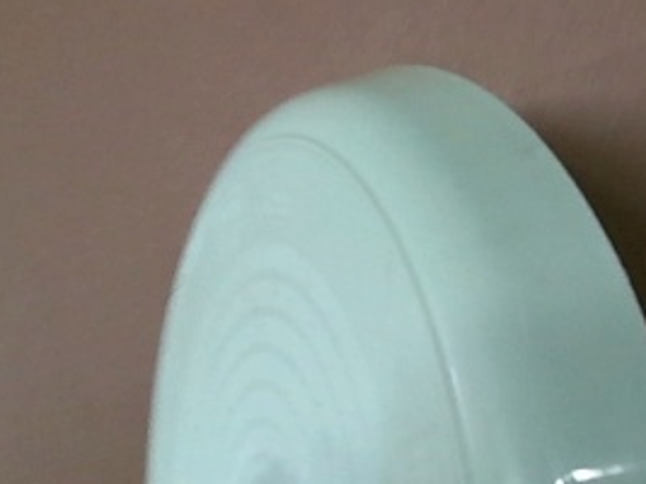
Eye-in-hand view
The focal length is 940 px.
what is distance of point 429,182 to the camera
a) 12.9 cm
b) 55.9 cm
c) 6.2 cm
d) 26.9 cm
a
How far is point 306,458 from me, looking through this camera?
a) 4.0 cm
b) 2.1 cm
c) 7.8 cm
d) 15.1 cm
d
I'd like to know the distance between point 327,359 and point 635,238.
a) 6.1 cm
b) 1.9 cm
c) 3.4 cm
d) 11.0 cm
d
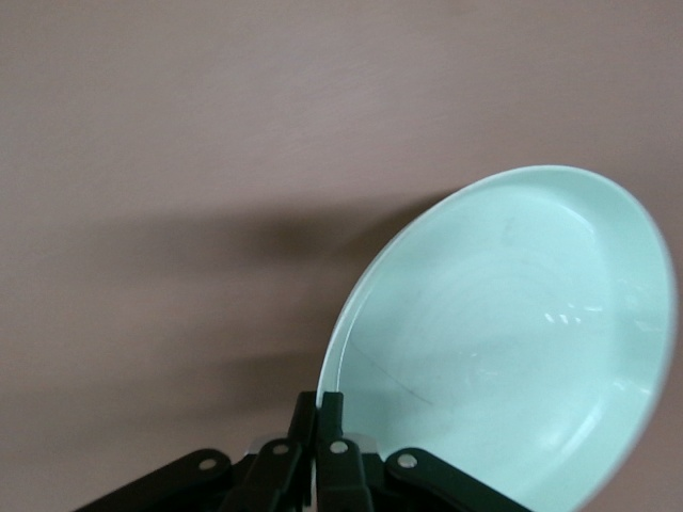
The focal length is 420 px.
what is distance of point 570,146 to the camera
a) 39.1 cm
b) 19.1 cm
b
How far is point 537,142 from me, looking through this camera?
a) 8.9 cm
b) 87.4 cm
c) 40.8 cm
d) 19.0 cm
d
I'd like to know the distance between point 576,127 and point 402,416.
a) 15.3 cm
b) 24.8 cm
a
